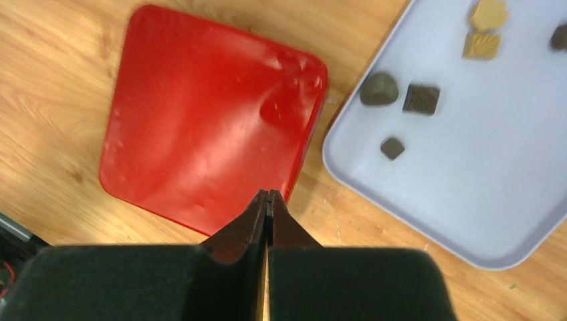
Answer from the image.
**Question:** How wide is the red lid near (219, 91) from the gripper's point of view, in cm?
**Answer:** approximately 18.2cm

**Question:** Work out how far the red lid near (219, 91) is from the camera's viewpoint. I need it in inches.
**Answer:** approximately 9.5in

